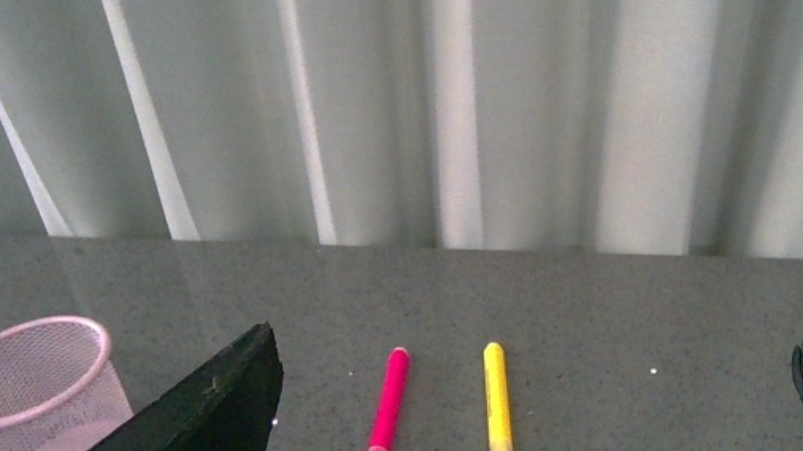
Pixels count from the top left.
Depth aside, aligning with the pink pen seen at (383,423) needs a move of 0.074 m left and 0.284 m down.
The approach depth from the fingertips to the pink pen seen at (383,423) is about 0.230 m.
